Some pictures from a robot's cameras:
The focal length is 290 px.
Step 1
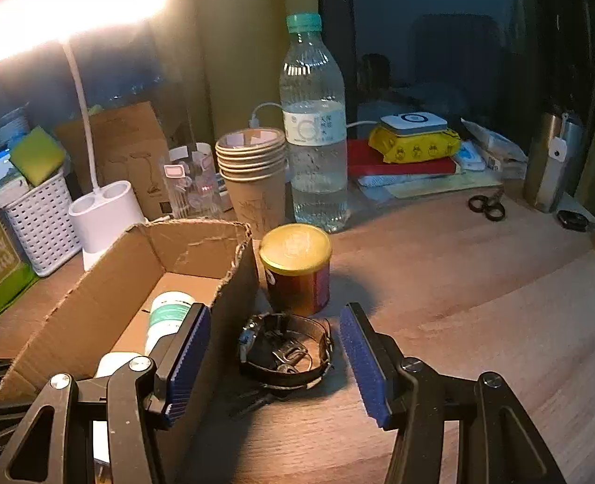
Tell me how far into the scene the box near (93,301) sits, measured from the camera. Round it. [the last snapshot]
About 20cm
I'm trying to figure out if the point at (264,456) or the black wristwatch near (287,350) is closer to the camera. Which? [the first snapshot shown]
The point at (264,456)
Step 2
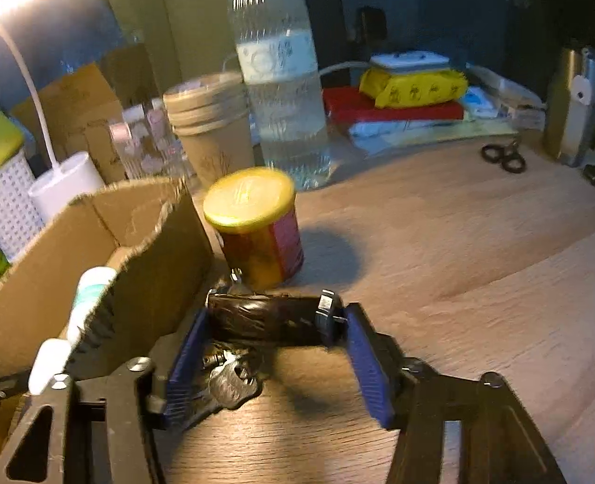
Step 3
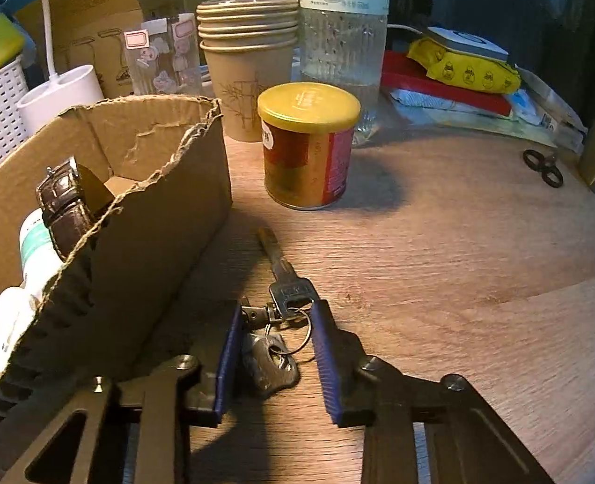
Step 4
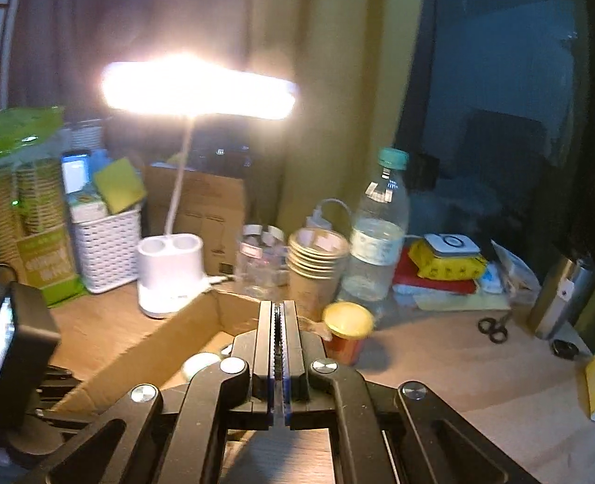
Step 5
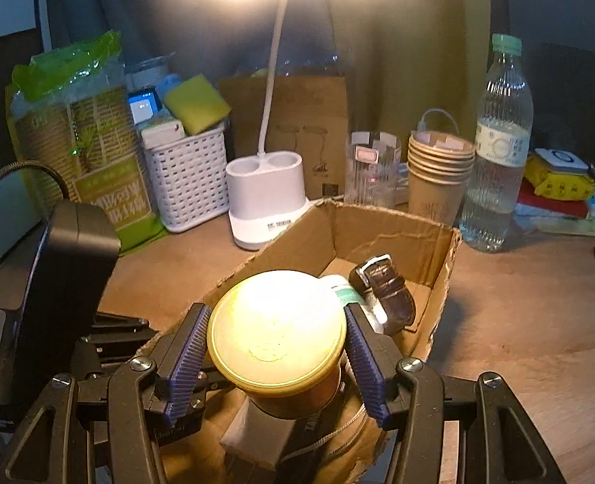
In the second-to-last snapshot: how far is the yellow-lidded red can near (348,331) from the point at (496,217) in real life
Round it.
About 57cm
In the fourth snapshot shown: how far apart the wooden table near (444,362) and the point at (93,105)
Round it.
About 73cm
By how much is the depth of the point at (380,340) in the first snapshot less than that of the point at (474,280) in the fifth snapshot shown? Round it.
16cm
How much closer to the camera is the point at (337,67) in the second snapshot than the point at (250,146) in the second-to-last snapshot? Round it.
15cm
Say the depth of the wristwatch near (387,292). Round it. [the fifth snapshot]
About 17cm
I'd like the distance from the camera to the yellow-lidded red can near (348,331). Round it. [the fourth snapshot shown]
About 29cm
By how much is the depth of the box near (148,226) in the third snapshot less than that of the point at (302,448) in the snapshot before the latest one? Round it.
13cm
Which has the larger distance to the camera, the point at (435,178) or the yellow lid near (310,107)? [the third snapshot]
The point at (435,178)
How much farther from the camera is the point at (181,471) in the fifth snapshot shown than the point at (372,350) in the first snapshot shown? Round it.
4cm
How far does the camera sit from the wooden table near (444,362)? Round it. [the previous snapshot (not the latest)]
About 33cm
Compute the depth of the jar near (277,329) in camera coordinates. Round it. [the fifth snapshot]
About 11cm
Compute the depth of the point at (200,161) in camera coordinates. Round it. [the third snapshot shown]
About 11cm
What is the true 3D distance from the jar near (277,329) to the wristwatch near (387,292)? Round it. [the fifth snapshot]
About 9cm
